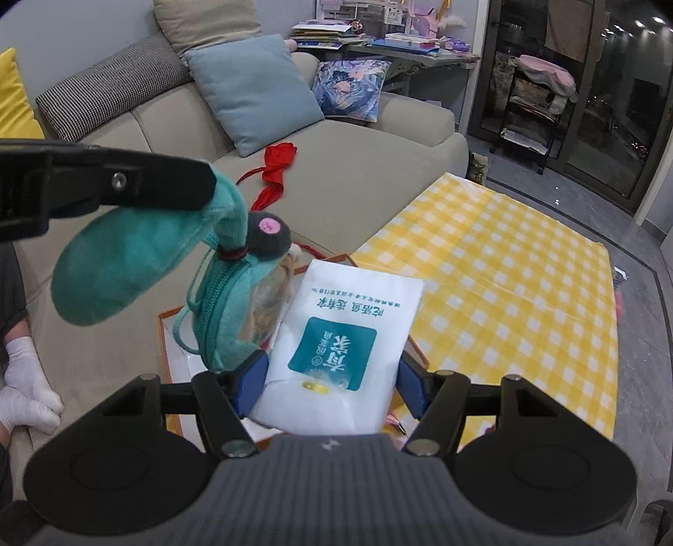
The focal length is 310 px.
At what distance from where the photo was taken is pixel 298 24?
119.8 centimetres

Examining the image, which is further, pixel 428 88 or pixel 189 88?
pixel 428 88

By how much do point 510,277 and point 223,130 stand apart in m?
0.969

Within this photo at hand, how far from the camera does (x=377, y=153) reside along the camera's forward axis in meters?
0.963

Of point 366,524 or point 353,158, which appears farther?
point 353,158

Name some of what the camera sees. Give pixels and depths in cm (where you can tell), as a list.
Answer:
- teal plush (139, 269)
- beige sofa (358, 177): 84.8 cm
- white packet (345, 336): 13.9 cm

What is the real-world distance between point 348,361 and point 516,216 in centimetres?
84.3

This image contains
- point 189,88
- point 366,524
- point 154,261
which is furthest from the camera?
point 189,88

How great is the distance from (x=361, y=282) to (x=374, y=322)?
0.076ft

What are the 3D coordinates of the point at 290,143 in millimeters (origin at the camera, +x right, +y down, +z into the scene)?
(-126, -429, 899)

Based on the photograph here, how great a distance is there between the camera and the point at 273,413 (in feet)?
0.407

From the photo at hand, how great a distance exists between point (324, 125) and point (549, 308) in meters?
0.995

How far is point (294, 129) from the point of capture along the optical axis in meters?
1.027

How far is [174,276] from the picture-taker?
1.915ft

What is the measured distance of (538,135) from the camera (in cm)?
192.4

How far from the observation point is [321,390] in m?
0.126

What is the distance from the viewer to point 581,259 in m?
0.658

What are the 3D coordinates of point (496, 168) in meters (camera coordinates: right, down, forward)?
(1.146, -0.799, 1.879)
